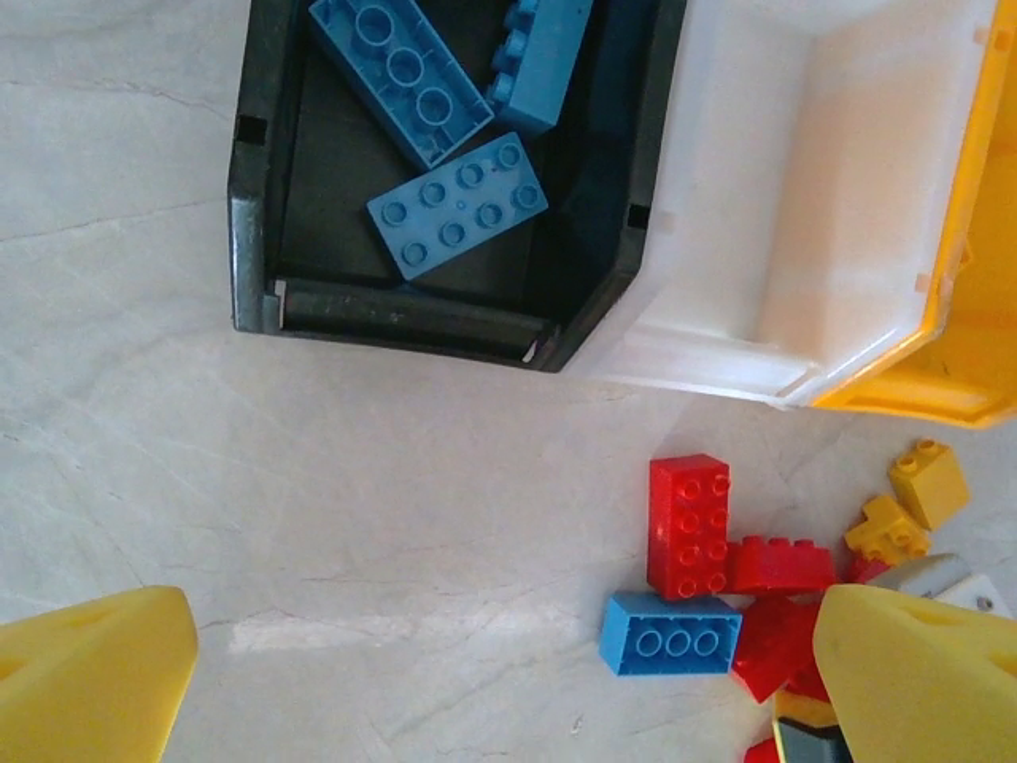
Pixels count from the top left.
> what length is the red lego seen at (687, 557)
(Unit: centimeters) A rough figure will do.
approximately 7 centimeters
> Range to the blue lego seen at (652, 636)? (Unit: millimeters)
approximately 294 millimeters
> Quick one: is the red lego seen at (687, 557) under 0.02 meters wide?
no
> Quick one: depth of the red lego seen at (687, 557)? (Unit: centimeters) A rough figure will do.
approximately 29 centimeters
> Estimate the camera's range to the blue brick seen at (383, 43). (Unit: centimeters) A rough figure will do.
approximately 21 centimeters
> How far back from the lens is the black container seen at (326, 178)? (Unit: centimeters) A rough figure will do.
approximately 24 centimeters
